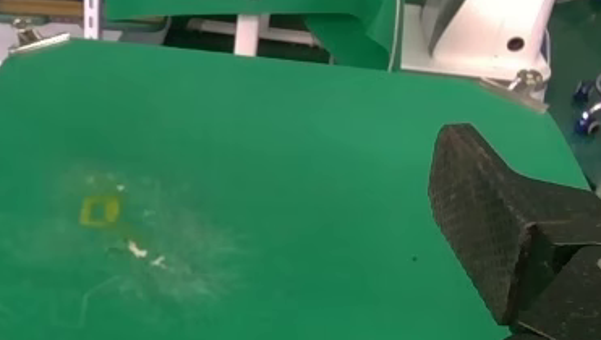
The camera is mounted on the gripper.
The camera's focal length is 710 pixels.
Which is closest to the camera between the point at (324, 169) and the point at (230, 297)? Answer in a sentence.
Checking the point at (324, 169) against the point at (230, 297), the one with less depth is the point at (230, 297).
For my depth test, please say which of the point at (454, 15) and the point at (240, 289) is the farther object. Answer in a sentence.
As for the point at (454, 15) and the point at (240, 289), the farther away is the point at (454, 15).
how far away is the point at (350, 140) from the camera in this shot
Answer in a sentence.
The camera is separated from the point at (350, 140) by 73.2 cm.
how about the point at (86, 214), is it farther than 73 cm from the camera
no
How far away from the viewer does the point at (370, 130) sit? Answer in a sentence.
The z-distance from the camera to the point at (370, 130) is 75.2 cm.
